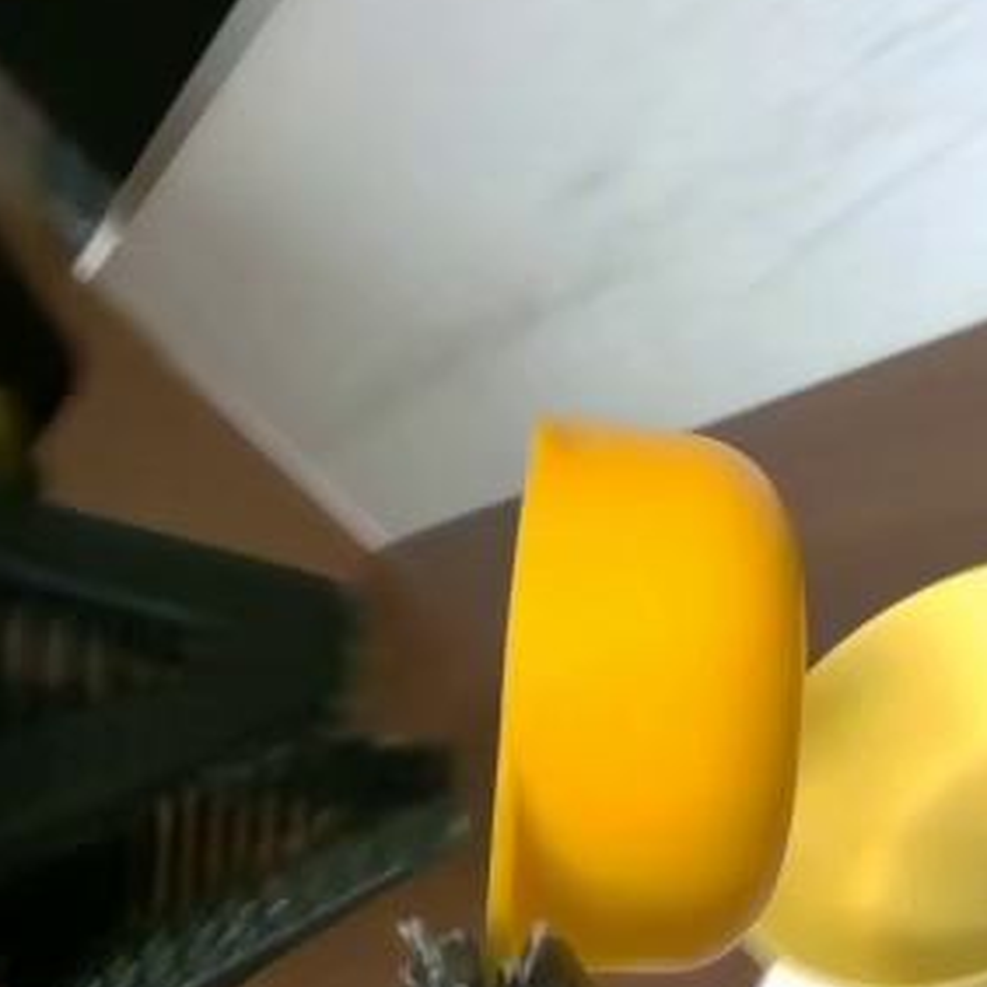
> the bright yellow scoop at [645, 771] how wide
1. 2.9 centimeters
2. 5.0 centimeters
1
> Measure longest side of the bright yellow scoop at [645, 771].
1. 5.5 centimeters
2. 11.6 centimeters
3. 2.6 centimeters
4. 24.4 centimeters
1
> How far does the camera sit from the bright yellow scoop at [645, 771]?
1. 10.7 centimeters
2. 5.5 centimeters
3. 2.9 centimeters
1
